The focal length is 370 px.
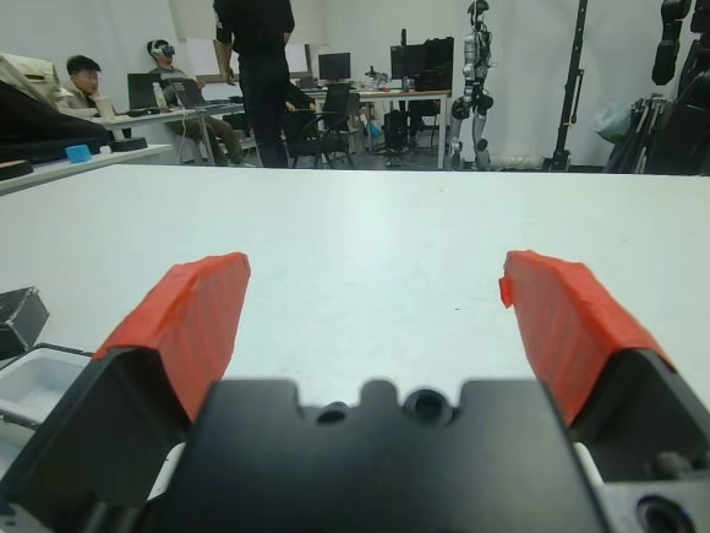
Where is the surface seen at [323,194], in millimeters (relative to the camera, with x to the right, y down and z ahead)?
(-47, -109, 569)

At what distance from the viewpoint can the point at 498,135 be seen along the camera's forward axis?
3298 mm

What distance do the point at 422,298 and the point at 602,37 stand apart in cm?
337.7

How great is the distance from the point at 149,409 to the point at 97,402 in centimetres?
1.5

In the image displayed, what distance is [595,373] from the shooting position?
73 millimetres

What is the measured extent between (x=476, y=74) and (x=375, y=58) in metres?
1.866

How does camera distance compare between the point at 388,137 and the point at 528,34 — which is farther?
the point at 388,137

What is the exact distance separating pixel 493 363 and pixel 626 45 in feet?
11.206

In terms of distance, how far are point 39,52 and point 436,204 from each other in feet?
12.263

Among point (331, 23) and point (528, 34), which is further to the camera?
point (331, 23)

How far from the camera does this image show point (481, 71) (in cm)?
273.6

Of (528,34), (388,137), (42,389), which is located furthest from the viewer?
(388,137)

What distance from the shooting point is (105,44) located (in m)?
3.280

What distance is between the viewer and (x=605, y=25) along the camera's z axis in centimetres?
260.2

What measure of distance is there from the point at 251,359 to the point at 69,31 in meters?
4.020

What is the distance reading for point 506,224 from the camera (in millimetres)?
399

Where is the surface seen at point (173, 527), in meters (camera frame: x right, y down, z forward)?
(-0.022, 0.031, 0.042)

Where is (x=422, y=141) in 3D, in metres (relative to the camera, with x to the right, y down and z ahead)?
(0.758, -1.379, 4.138)

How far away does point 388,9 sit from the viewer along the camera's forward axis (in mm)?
4002

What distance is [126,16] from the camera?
3.409 metres

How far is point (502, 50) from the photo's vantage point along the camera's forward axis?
305.7 centimetres

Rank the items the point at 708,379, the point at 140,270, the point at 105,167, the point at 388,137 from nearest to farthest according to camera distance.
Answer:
the point at 708,379, the point at 140,270, the point at 105,167, the point at 388,137

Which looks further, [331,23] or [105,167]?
[331,23]
